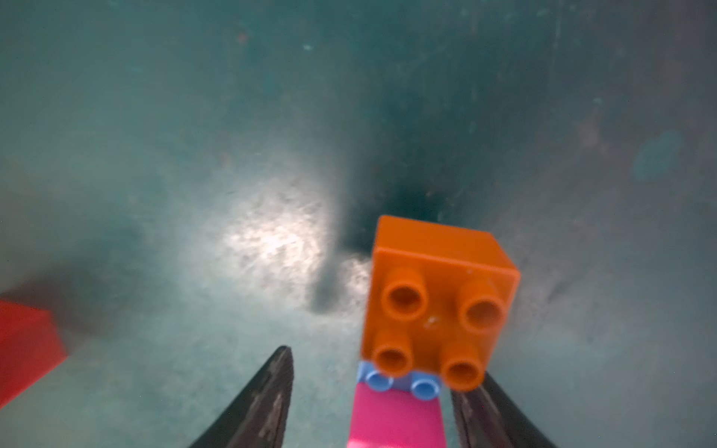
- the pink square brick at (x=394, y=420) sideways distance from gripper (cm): 0.9 to the right
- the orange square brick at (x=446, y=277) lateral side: right
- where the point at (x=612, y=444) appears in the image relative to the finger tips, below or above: below
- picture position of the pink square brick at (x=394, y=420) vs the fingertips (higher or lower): lower
